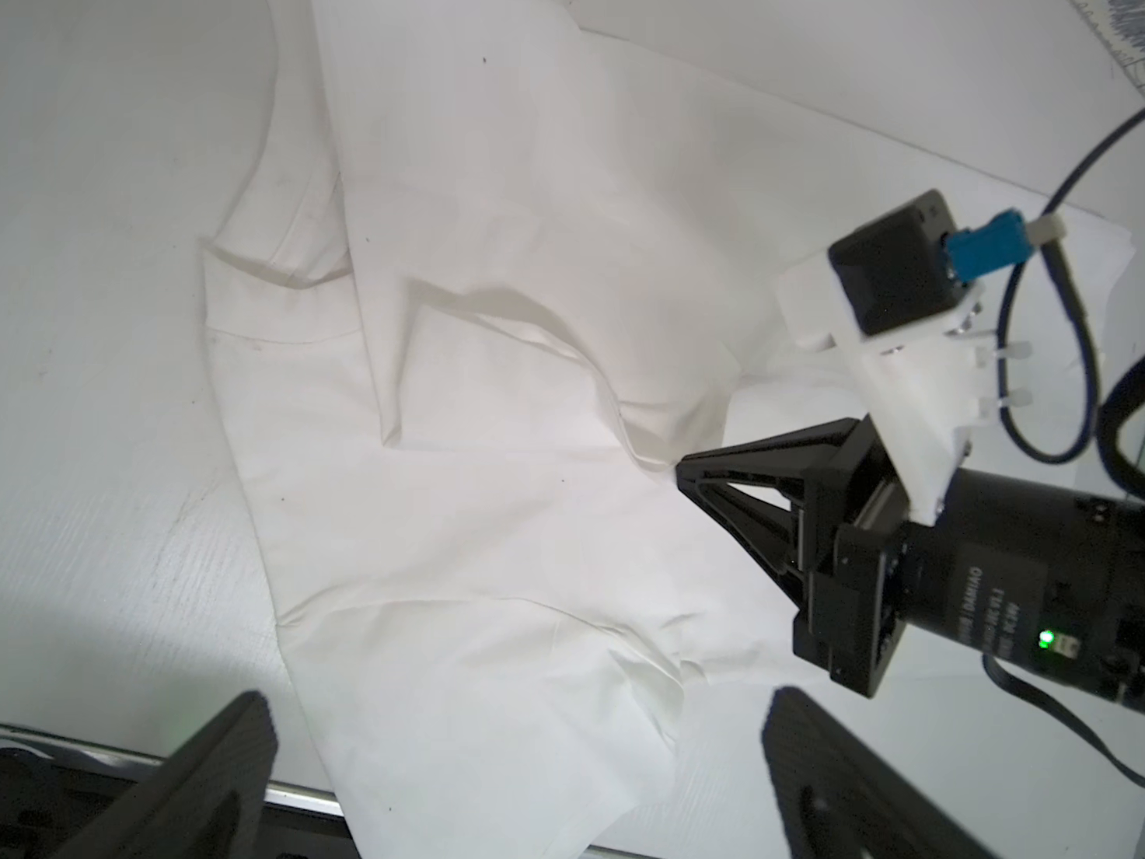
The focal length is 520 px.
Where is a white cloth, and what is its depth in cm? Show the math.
Location: (584, 198)
Opposite edges: (343, 804), (658, 57)
Size in the image = √((658 − 343)² + (804 − 57)²) = 811 px
Actual size ≈ 43.3 cm
Depth = focal length × actual size ÷ size in the image = 520 × 43.3 ÷ 811 = 27.8 cm
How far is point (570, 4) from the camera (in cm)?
29.3
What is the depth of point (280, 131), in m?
0.252
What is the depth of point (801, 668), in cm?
37.5
